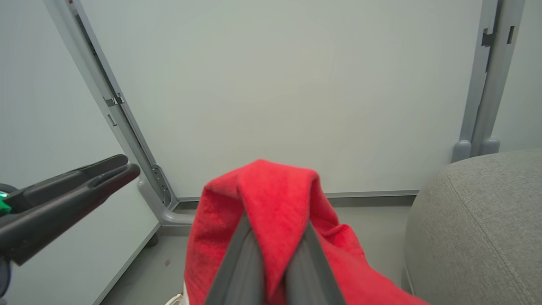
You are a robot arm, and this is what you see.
Would you say the spot at pixel (x=25, y=200) is behind the spot at pixel (x=394, y=43), depth-wise, from the camera's view?
No.
Would you say the spot at pixel (x=401, y=243) is behind the spot at pixel (x=396, y=50), depth-wise, from the camera's view?
Yes.
How distant is the spot at pixel (x=331, y=127) from the spot at pixel (x=394, y=43)? Reply in plain English.
Close to 24.6 centimeters.
How far back from the lens is the spot at pixel (x=388, y=130)? Reply in plain English.
Around 63.0 centimeters.
What's the distance to the spot at pixel (x=90, y=138) from the camera position? Reply in plain English.
58.9 centimeters or so.
does the spot at pixel (x=331, y=127) sit further than 40 centimeters away from the lens
Yes.
So how far is the spot at pixel (x=401, y=243) from the spot at pixel (x=25, y=200)? Reply in plain English.
Roughly 75.2 centimeters in a straight line.
Report the point-to-point distance between the spot at pixel (x=388, y=130) and the spot at pixel (x=90, y=138). Reply in plain English.
It comes to 79.0 centimeters.
